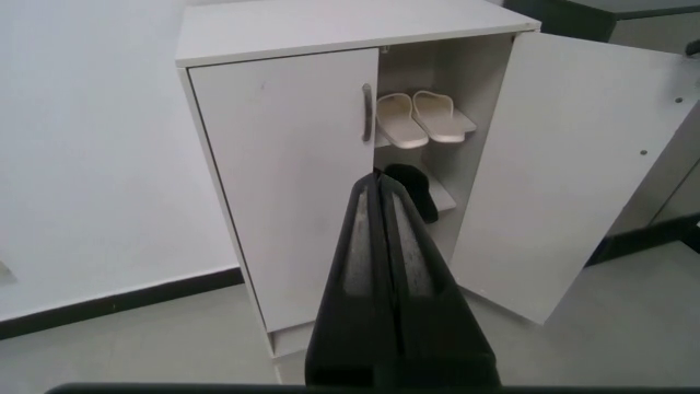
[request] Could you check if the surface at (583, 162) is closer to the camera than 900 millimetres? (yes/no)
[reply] Yes.
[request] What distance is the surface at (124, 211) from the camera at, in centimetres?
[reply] Depth: 77 centimetres.
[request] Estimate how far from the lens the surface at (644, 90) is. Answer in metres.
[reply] Depth: 0.45 metres.
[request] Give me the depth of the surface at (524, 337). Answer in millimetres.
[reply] About 921 millimetres.
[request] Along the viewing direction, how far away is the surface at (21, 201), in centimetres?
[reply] The camera is 69 centimetres from the surface at (21, 201).
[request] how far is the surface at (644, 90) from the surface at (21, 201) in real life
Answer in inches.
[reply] It's about 41 inches.
